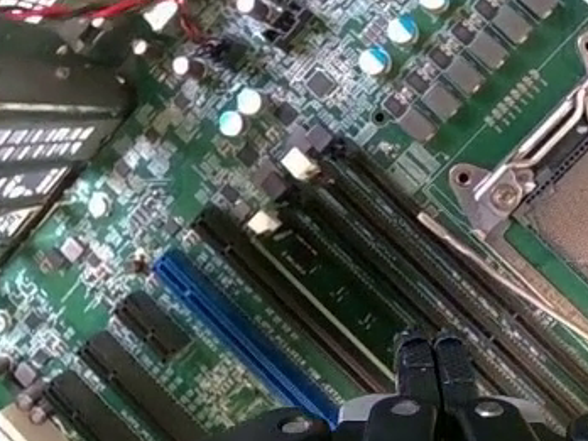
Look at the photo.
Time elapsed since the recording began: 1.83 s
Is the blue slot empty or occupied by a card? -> Empty
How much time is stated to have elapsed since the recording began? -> The stated elapsed time is 1.83 s.
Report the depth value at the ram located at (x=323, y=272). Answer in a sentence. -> That's 8.4 inches.
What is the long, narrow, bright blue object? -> An expansion slot
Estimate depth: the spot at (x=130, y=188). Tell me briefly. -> Roughly 9.3 inches.
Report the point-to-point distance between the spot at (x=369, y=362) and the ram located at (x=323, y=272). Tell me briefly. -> Looks like 1.3 inches.
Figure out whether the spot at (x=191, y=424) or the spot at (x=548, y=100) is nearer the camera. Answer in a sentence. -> The spot at (x=548, y=100) is nearer.
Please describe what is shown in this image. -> The image shows a close view of a green computer circuit board with slots, capacitors and chips, with a black gripper at the bottom edge.
